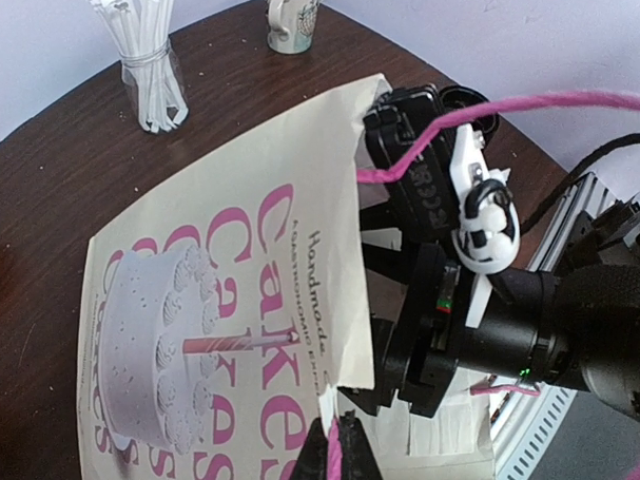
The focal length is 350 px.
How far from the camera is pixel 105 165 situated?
405 millimetres

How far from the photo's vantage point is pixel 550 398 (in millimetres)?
322

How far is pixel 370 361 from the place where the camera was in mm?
92

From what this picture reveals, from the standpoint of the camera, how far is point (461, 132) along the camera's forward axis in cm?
10.7

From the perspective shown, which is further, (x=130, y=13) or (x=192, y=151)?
(x=192, y=151)

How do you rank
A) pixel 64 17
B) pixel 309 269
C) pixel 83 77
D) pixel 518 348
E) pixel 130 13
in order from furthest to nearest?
pixel 83 77 > pixel 64 17 > pixel 130 13 > pixel 518 348 > pixel 309 269

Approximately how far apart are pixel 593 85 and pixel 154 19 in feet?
2.022

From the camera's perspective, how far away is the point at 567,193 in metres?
0.472

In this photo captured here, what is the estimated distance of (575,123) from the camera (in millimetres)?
473

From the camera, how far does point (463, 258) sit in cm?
11.9

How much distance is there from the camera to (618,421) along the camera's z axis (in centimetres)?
30.9

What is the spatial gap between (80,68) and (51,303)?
15.79 inches

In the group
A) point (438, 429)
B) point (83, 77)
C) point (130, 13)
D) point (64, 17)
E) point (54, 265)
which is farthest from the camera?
point (83, 77)

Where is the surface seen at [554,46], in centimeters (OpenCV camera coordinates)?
(37.0, -31.4, 42.5)

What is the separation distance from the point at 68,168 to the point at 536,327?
0.535m

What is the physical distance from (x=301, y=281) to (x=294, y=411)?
0.143 feet

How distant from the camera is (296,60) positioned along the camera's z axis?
52.9cm

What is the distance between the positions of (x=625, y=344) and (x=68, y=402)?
0.431 metres

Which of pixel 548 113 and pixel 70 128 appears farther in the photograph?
pixel 548 113

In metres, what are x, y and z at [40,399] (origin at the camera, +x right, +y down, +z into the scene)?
(-0.300, 0.166, 0.271)

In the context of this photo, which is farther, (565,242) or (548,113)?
(548,113)

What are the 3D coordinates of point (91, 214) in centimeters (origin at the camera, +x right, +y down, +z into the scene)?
(-28.0, -3.2, 37.2)

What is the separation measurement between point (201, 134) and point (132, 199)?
12.6cm
